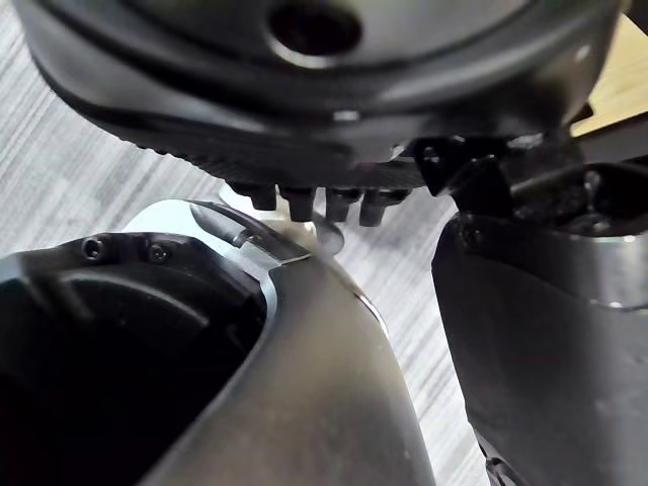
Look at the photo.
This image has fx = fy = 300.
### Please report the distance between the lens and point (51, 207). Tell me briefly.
In camera coordinates, point (51, 207) has a depth of 56.8 centimeters.

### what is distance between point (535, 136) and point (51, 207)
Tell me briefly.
Straight-line distance, point (535, 136) to point (51, 207): 77.8 centimeters.

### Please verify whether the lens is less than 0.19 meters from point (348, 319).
Yes.

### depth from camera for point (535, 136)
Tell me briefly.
In this image, the depth of point (535, 136) is roughly 5.9 centimeters.

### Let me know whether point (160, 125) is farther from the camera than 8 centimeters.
No.

